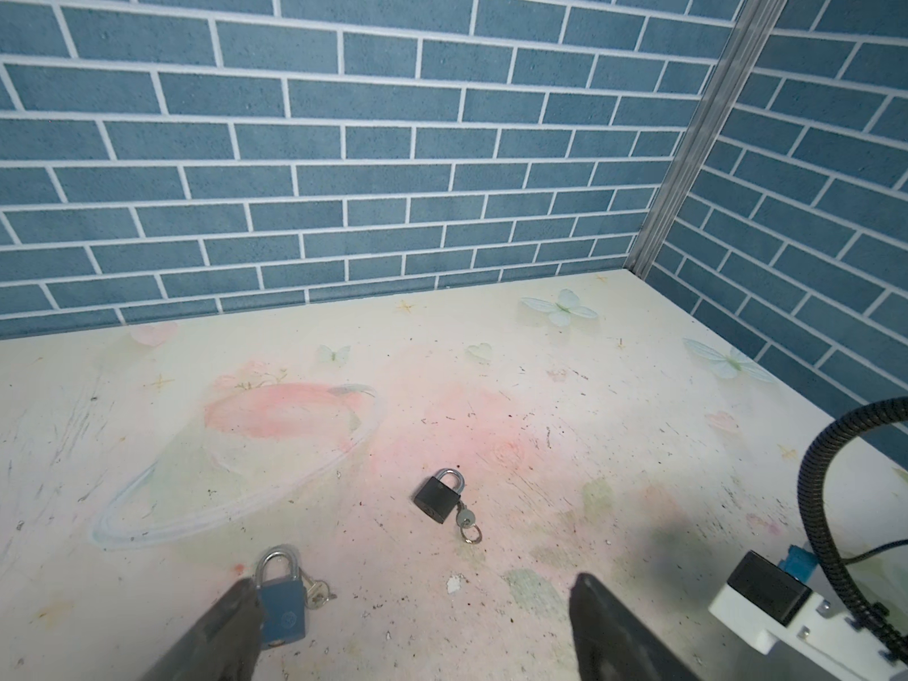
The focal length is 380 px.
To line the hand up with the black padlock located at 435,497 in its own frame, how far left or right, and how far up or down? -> 2.5 centimeters to the right, then 15.9 centimeters down
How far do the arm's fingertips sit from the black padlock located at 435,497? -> 25.4 centimeters
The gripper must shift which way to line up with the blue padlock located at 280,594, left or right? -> left
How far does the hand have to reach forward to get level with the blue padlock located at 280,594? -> 11.9 centimeters
